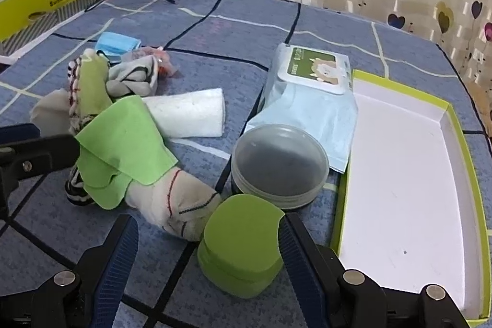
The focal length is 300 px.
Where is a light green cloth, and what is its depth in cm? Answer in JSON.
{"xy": [126, 148], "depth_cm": 22.4}
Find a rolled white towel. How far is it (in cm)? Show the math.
Pixel: (191, 112)
Opposite edges: (182, 93), (188, 138)
Apparent size = sqrt((188 - 182)**2 + (138 - 93)**2) = 45 px
Real size ~ 4.4 cm
Distance from the camera = focal length * real size / apparent size = 300 * 4.4 / 45 = 29.3 cm
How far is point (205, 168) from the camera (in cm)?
26.9
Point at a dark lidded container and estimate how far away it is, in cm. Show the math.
Pixel: (279, 165)
Opposite edges: (235, 145), (324, 183)
Apparent size = sqrt((324 - 235)**2 + (183 - 145)**2) = 97 px
Real size ~ 6.9 cm
Distance from the camera = focal length * real size / apparent size = 300 * 6.9 / 97 = 21.3 cm
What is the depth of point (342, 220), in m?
0.192
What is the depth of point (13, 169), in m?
0.109
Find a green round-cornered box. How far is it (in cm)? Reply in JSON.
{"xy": [241, 259], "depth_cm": 15.3}
